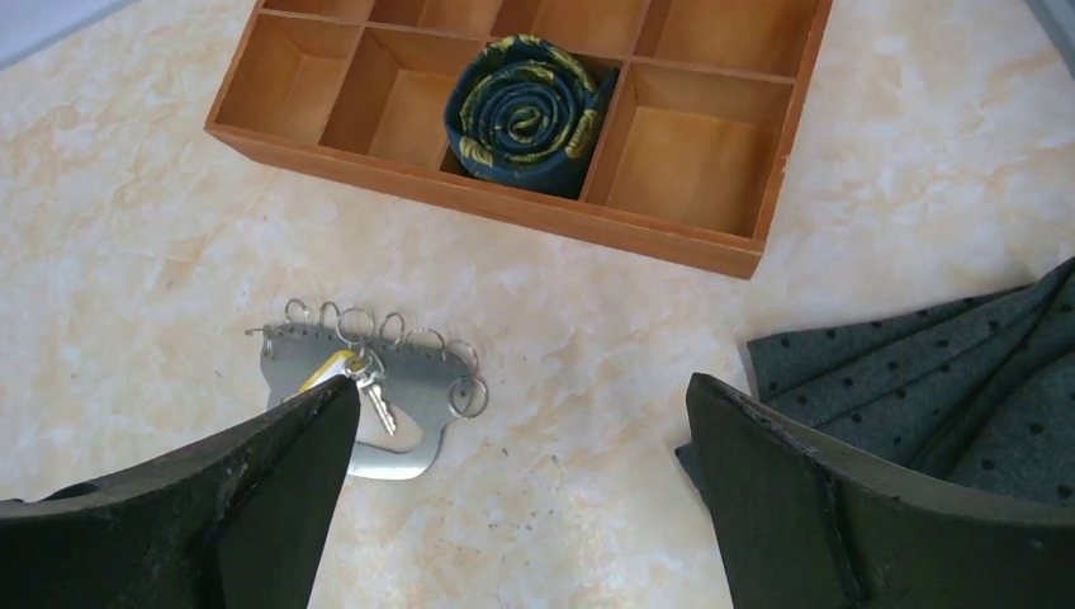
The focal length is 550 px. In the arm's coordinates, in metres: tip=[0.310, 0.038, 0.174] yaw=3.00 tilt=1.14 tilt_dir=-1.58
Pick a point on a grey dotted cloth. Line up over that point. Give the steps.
Grey dotted cloth: at (938, 382)
Spot straight below the gripper: (607, 418)
Offset right in the image ~ 0.152 m
Offset up in the image ~ 0.013 m
Image right, in the arm's axes = (cos(yaw), sin(yaw)) = (cos(3.00), sin(3.00)) = (-0.990, 0.141)
Image up, in the arm's axes = (-sin(yaw), cos(yaw)) = (-0.141, -0.990)
Move = offset right * image right + offset up * image up = 0.152 * (-0.990, 0.141) + 0.013 * (-0.141, -0.990) = (-0.152, 0.009) m
Target = tip + move = (0.310, 0.038) + (-0.152, 0.009) = (0.158, 0.047) m
Distance to move = sqrt((-0.152)**2 + 0.009**2) = 0.152 m
Lined up already (within 0.02 m)? 0.152 >= 0.02, so no
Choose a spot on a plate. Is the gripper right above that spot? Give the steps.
Plate: at (425, 382)
Spot straight below the gripper: (607, 418)
Offset right in the image ~ -0.108 m
Offset up in the image ~ 0.022 m
Image right, in the arm's axes = (cos(yaw), sin(yaw)) = (cos(3.00), sin(3.00)) = (-0.990, 0.141)
Image up, in the arm's axes = (-sin(yaw), cos(yaw)) = (-0.141, -0.990)
Move = offset right * image right + offset up * image up = -0.108 * (-0.990, 0.141) + 0.022 * (-0.141, -0.990) = (0.104, -0.037) m
Target = tip + move = (0.310, 0.038) + (0.104, -0.037) = (0.414, 0.001) m
Distance to move = sqrt(0.104**2 + (-0.037)**2) = 0.110 m
Lined up (within 0.02 m)? 0.110 >= 0.02, so no
